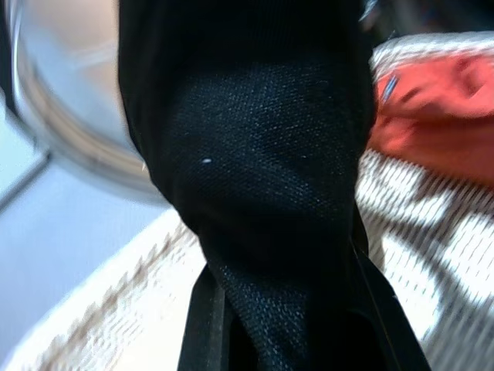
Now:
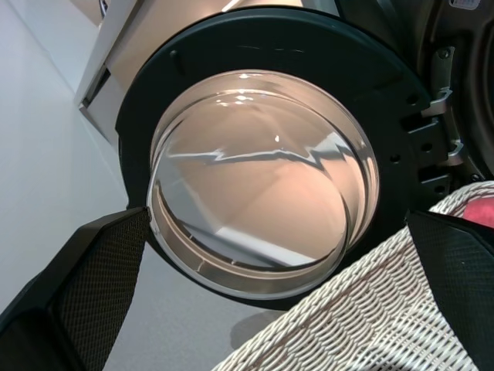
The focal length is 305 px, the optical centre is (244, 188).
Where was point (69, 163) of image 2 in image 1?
out of view
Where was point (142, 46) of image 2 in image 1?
out of view
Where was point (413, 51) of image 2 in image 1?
out of view
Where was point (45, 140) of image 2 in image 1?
out of view
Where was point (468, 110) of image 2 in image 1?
out of view
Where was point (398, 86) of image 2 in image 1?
out of view
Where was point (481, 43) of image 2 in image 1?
out of view
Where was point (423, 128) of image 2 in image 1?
out of view
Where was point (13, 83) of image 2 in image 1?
out of view
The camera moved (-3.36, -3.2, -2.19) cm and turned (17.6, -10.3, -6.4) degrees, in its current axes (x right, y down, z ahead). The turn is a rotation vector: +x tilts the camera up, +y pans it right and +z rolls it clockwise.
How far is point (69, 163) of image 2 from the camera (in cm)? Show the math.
Match in image 1: out of view, so can't triangulate
Estimated depth ≈ 147.4 cm
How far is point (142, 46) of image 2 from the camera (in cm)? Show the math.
Match in image 1: out of view, so can't triangulate
Estimated depth ≈ 68.3 cm
